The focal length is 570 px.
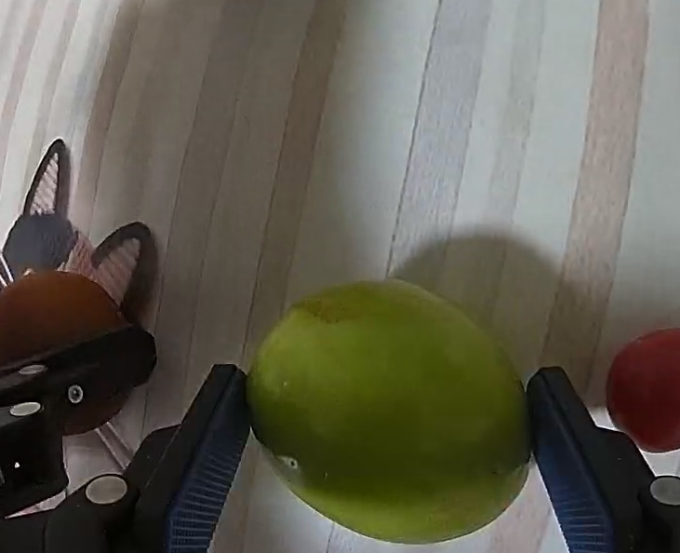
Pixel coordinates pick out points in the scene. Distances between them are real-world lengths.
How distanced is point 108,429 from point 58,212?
0.292 ft

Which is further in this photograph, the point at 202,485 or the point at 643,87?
the point at 643,87

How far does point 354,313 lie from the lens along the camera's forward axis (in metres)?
0.11

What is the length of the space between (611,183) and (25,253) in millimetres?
229

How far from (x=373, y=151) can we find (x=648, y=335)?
85 millimetres

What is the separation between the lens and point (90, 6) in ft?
0.70

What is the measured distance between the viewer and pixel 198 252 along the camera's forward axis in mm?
180

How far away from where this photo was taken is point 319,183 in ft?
0.53

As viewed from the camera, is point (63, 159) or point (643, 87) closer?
point (643, 87)

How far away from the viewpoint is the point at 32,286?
0.528 feet

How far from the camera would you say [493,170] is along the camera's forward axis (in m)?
0.14

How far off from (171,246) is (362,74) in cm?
8.3

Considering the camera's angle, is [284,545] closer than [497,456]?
No

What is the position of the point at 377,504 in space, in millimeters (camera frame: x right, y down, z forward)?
(6, 43, 102)

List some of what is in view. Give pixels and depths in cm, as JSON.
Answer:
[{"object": "green fruit", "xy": [384, 420], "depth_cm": 9.9}]

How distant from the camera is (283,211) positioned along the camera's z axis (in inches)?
6.51

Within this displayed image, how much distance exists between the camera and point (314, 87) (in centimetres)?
16.1

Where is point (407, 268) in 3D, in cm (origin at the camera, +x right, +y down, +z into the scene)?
(1.7, -0.2, 14.8)
